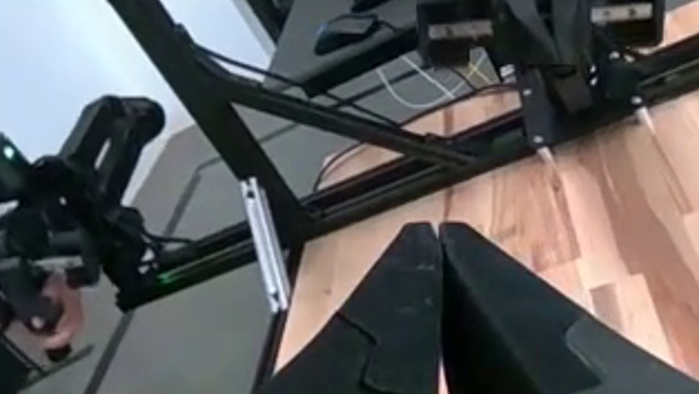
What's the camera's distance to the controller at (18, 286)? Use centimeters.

78.1 centimeters

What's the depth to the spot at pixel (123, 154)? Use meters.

0.994 meters

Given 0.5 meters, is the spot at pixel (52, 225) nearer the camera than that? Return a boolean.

false

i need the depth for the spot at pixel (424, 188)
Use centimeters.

81.8 centimeters

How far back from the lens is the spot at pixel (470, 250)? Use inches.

3.7 inches

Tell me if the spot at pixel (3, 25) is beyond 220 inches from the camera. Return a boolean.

false

